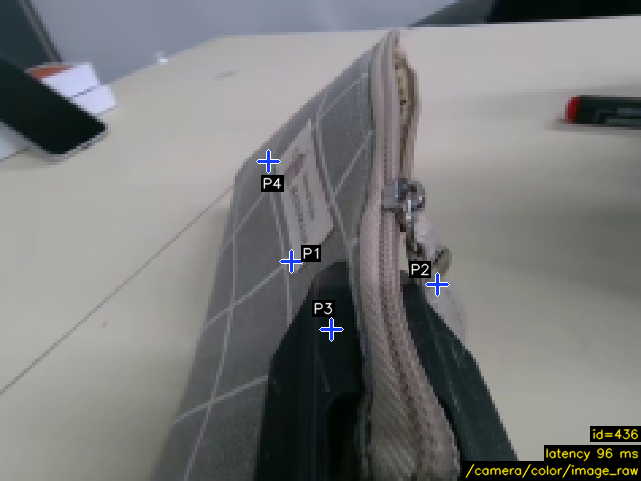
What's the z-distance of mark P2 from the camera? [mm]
104 mm
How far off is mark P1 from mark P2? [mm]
47 mm
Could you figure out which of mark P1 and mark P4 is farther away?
mark P4
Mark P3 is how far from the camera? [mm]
67 mm
